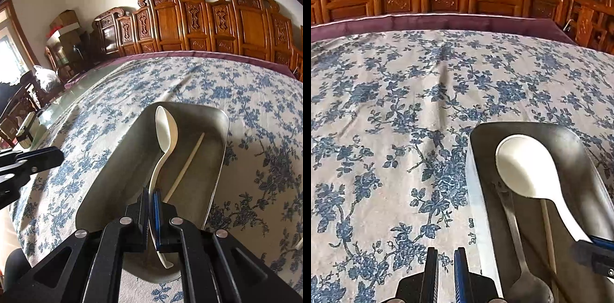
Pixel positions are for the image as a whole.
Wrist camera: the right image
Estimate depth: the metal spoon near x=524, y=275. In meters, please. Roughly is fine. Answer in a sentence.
The distance between the lens and the metal spoon near x=524, y=275 is 0.20 m.
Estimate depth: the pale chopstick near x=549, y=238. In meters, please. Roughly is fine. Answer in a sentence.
The distance between the lens and the pale chopstick near x=549, y=238 is 0.23 m.
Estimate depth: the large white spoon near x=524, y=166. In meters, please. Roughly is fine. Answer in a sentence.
The distance between the lens and the large white spoon near x=524, y=166 is 0.23 m.
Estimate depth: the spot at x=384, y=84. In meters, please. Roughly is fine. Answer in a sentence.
The distance between the lens and the spot at x=384, y=84 is 0.39 m.
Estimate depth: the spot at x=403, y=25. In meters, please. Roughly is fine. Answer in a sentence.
The distance between the lens and the spot at x=403, y=25 is 0.91 m.
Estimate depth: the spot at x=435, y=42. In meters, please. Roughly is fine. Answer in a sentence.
The distance between the lens and the spot at x=435, y=42 is 0.52 m.
